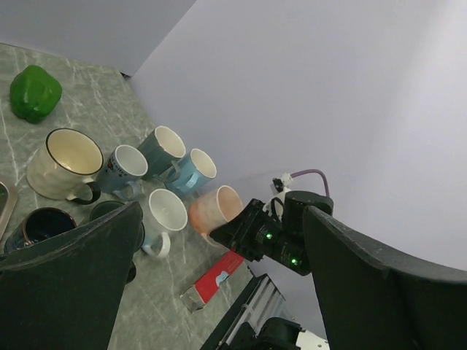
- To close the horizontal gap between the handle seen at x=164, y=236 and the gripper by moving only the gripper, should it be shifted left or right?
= left
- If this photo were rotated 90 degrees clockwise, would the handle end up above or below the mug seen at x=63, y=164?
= below
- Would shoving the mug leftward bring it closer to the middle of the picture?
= no
